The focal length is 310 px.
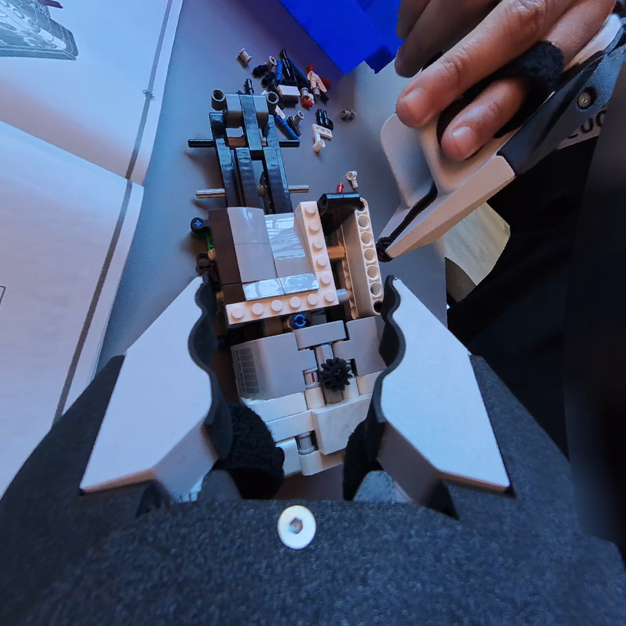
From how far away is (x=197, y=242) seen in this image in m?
0.177

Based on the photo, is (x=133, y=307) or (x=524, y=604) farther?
(x=133, y=307)

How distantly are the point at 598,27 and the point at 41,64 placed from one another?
24.4cm

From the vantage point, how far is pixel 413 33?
16.1 centimetres

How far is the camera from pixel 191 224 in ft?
0.537

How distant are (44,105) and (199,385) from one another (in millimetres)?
145

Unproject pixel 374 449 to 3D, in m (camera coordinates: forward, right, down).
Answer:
(0.079, 0.015, 0.034)

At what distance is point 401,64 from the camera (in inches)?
6.92

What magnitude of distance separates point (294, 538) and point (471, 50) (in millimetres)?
178

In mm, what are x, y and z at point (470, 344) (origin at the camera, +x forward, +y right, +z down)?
(386, 191, 38)

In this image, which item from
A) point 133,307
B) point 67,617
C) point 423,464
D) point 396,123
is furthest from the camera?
point 396,123

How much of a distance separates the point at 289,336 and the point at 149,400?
6.6cm

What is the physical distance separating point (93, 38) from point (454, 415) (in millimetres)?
232

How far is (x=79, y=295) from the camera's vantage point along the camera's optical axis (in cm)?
12.3

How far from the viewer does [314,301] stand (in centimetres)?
13.5

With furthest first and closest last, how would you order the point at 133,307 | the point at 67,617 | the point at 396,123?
the point at 396,123
the point at 133,307
the point at 67,617

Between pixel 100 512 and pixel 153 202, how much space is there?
154 mm

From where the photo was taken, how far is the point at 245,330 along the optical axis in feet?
0.463

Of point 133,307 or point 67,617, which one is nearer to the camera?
point 67,617

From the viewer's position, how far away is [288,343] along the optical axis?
13.1 centimetres

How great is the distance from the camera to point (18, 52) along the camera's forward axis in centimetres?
12.4

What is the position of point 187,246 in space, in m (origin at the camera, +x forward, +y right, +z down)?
(0.172, -0.072, -0.038)
